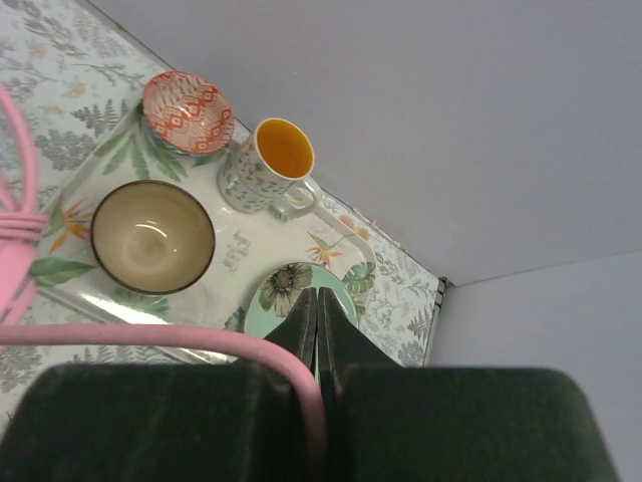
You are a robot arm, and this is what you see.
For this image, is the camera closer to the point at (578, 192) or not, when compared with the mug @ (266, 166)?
No
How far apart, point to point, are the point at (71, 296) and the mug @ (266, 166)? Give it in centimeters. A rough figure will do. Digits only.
26
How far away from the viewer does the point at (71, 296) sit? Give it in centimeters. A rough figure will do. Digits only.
43
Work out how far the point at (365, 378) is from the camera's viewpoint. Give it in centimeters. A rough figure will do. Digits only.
3
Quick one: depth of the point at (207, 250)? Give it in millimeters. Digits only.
466
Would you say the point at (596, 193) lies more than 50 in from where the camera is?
No
